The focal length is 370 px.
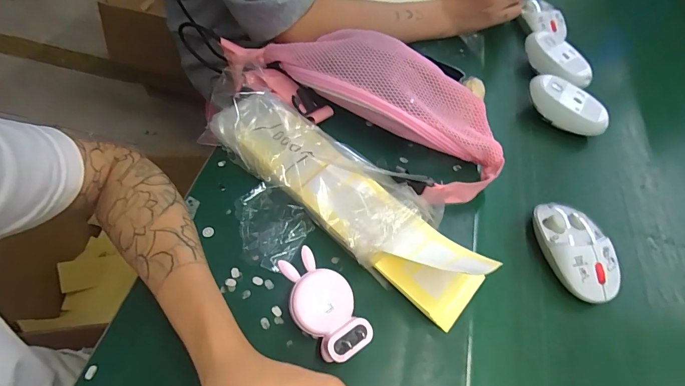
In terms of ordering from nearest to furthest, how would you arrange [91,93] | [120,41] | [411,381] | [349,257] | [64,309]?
[411,381] → [349,257] → [64,309] → [120,41] → [91,93]

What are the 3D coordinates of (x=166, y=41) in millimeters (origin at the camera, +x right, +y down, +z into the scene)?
(-530, -457, 1114)

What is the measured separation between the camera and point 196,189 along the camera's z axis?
385 millimetres

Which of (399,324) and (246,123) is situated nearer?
(399,324)

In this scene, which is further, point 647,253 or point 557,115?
point 557,115

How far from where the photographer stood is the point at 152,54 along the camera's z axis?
1.189 m

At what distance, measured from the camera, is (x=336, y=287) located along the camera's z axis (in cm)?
30.4

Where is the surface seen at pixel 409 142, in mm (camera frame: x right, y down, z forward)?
(80, -60, 436)

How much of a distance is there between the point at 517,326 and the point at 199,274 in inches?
10.94

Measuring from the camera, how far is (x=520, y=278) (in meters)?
0.361

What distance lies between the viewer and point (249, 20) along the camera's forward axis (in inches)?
18.78

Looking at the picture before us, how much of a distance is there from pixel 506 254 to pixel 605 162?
20.2 centimetres

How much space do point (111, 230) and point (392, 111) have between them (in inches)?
11.30

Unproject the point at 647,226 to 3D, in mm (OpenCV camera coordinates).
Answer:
(338, 38, 410)

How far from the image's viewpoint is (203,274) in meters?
0.279

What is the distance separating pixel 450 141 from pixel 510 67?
266 mm

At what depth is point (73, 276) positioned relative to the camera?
2.916 feet

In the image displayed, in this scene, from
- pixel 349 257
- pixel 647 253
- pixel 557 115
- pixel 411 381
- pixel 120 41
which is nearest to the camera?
pixel 411 381

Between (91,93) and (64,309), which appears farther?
(91,93)

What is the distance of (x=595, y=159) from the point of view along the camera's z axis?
1.513 ft

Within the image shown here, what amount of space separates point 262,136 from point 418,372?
269 millimetres

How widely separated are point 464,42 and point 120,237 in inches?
20.70

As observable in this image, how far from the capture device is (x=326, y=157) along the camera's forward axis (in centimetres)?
38.3
